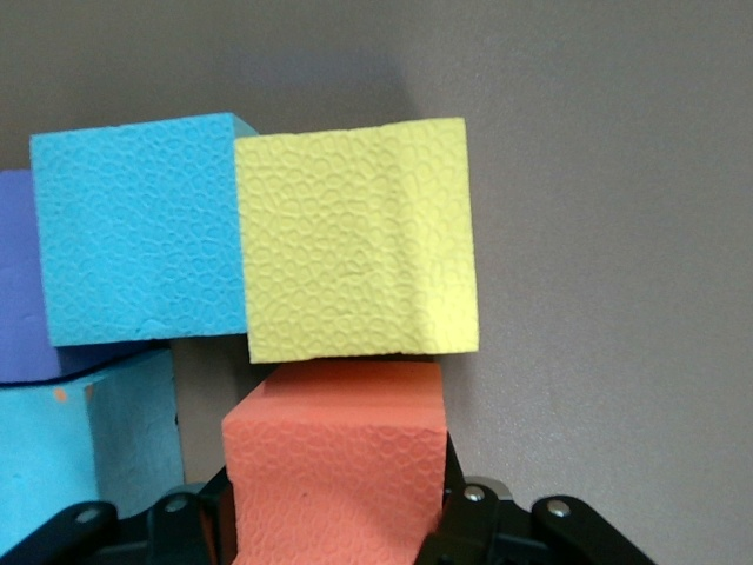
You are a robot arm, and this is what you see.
The true width of the yellow block located at (357, 238) is 5.8 cm.
Measured from the camera, the yellow block located at (357, 238) is 11.6 cm away.
Measured across, the cyan-blue block located at (137, 200) comes to 5.4 cm.
